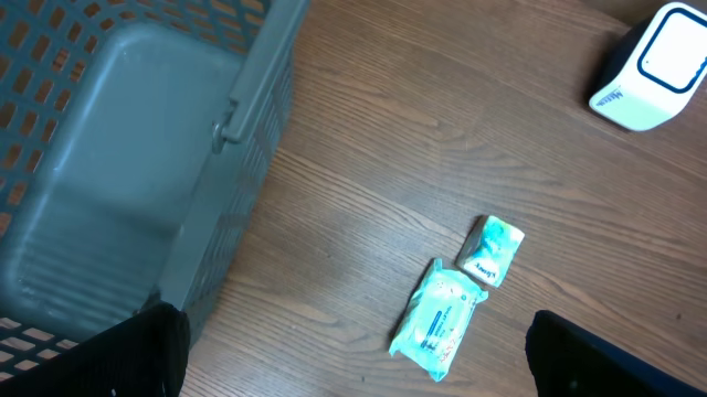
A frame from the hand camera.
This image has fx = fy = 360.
How far to the left or right of where the gripper is pointing is the small teal packet at (447,296)?
Answer: right: 11.0 centimeters
How far into the scene is the small teal packet at (447,296), counting from the camera?
Answer: about 42.8 centimeters
Tell me how far the end effector's fingertips are from the basket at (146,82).
Answer: about 44.7 centimeters
